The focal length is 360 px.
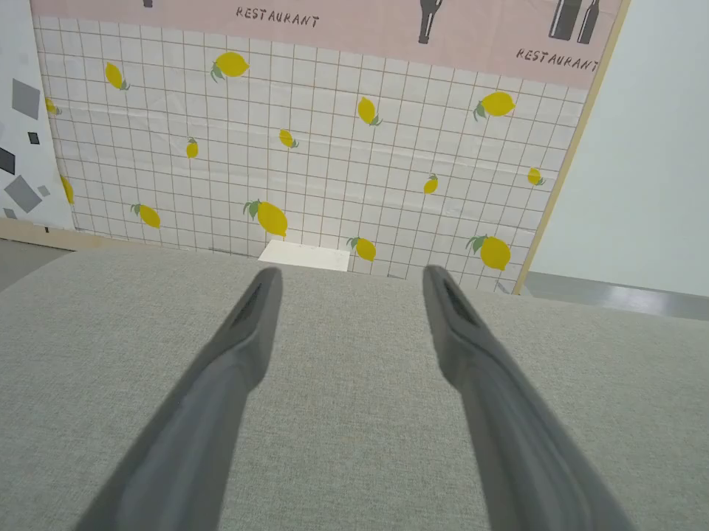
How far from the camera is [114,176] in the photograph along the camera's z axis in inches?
34.72

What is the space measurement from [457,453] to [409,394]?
52 millimetres

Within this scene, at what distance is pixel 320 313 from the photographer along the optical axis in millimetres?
350

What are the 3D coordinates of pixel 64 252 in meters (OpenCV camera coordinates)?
(-0.849, -0.038, 0.997)

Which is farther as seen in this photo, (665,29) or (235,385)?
(665,29)

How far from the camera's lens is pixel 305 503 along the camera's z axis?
20.1 centimetres

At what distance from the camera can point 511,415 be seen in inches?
2.50

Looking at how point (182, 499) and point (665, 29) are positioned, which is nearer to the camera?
point (182, 499)

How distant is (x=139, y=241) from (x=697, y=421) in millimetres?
1133

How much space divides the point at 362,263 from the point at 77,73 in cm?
81.2

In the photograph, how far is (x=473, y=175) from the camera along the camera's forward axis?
0.846m

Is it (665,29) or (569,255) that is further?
(569,255)

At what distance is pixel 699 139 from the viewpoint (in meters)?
0.945

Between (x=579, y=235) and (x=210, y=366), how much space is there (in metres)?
1.246

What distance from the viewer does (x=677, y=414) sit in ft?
0.981

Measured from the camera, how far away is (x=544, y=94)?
0.758 metres

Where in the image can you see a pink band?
(348, 30)

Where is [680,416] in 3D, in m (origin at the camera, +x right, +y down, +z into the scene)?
(0.268, 0.125, 0.298)
